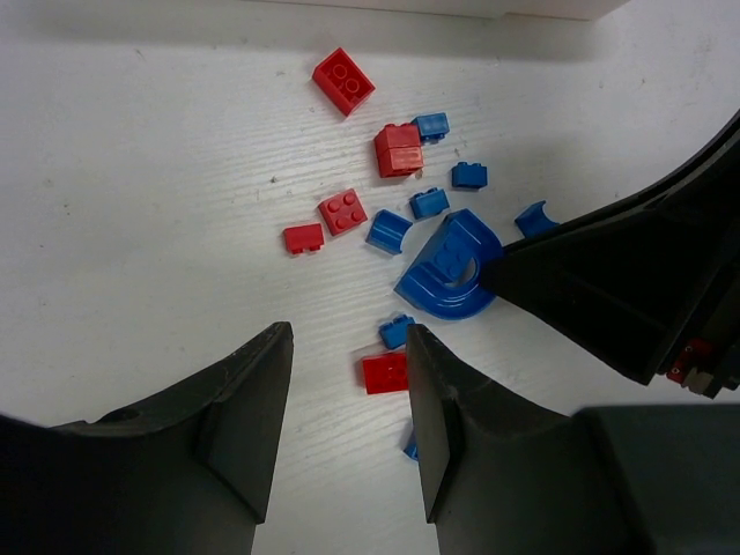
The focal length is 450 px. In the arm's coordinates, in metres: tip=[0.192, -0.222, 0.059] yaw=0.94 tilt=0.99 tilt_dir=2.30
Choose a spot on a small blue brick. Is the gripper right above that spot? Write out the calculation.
Small blue brick: at (468, 176)
Going straight down, the gripper lands at: (321, 328)
Offset right in the picture ~ 0.072 m
Offset up in the picture ~ 0.074 m
Picture right, in the arm's axes = (cos(yaw), sin(yaw)) = (cos(0.94), sin(0.94)) = (0.590, 0.808)
Picture up, in the arm's axes = (-sin(yaw), cos(yaw)) = (-0.808, 0.590)
Move = offset right * picture right + offset up * picture up = 0.072 * (0.590, 0.808) + 0.074 * (-0.808, 0.590) = (-0.017, 0.102) m
Target = tip + move = (0.192, -0.222) + (-0.017, 0.102) = (0.175, -0.120) m
Distance to move = sqrt((-0.017)**2 + 0.102**2) = 0.103 m
Lined up (within 0.02 m)? 0.103 >= 0.02, so no
